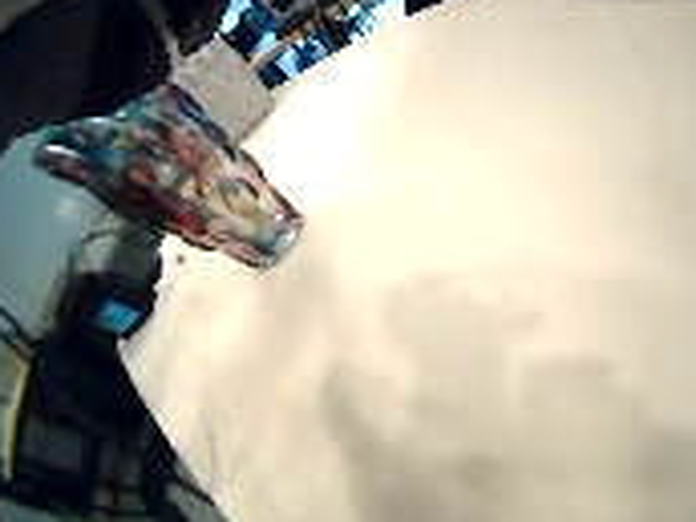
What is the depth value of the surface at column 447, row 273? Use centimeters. Around 20 centimeters.
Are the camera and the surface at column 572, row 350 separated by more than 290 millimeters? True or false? False.
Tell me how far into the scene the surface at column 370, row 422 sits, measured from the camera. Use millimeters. Around 185 millimeters.
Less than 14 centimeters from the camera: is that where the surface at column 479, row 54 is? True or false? False.
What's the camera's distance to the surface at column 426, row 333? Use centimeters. Around 19 centimeters.
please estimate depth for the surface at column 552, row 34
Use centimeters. Around 25 centimeters.
